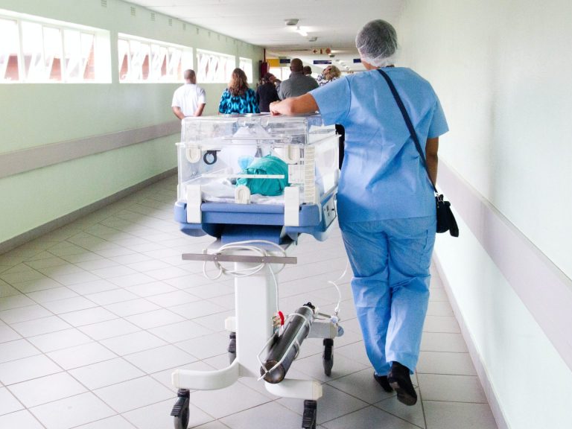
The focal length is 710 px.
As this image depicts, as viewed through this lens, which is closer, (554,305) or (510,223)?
(554,305)

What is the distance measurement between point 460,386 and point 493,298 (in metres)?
0.49

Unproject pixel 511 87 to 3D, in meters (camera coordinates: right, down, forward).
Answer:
(0.86, -0.48, 2.75)

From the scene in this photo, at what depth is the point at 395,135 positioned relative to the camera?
295 cm

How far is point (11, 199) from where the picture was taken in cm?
608

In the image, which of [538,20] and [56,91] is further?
[56,91]

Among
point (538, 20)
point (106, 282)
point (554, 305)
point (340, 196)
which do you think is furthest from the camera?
point (106, 282)

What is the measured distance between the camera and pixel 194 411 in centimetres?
299

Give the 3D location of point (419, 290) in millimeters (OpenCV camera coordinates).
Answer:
(578, 331, 3106)

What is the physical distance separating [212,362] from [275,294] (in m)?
0.70

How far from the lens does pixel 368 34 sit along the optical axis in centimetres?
303

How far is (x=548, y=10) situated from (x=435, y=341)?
2.14 m

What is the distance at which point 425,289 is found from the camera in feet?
10.3

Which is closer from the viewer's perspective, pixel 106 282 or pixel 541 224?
pixel 541 224

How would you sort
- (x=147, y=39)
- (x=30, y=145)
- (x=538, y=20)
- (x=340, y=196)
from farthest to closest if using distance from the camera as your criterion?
(x=147, y=39) → (x=30, y=145) → (x=340, y=196) → (x=538, y=20)

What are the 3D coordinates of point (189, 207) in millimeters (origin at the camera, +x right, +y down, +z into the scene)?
(-368, -27, 2694)

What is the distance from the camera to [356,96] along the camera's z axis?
2.93 metres

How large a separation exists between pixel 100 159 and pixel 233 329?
17.7 feet

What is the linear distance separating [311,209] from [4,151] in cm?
422

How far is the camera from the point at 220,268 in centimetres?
277

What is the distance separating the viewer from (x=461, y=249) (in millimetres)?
4159

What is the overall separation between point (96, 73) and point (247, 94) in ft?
6.28

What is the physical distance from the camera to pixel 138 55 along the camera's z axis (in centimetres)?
1024
